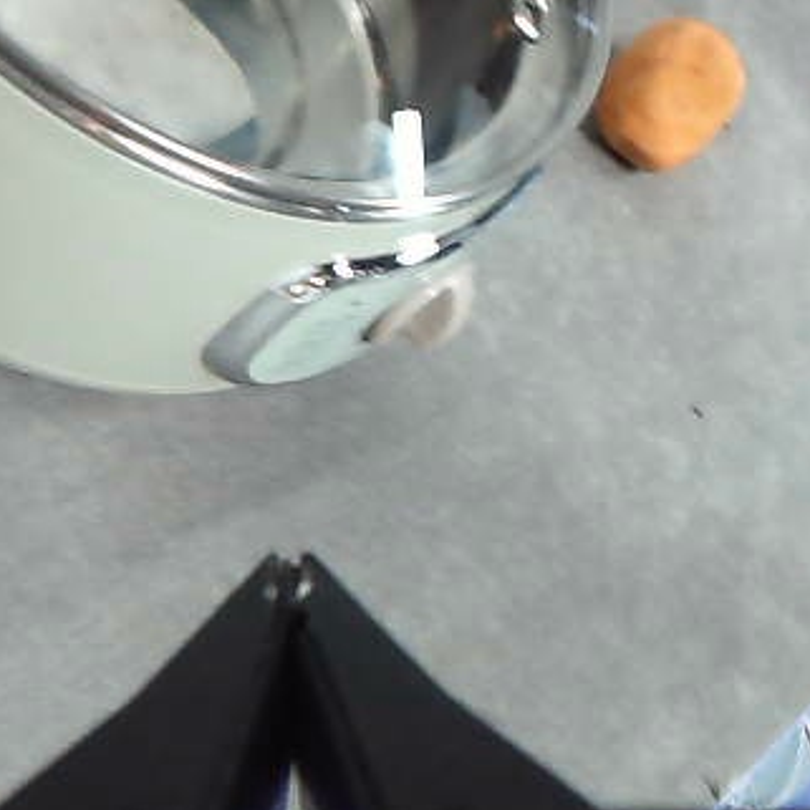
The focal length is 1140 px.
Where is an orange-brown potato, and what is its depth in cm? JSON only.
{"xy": [677, 84], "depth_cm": 53.4}
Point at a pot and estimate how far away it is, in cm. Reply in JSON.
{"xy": [155, 69], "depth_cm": 42.6}
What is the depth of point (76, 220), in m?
0.272
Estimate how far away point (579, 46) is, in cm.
34.3
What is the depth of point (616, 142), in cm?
55.6
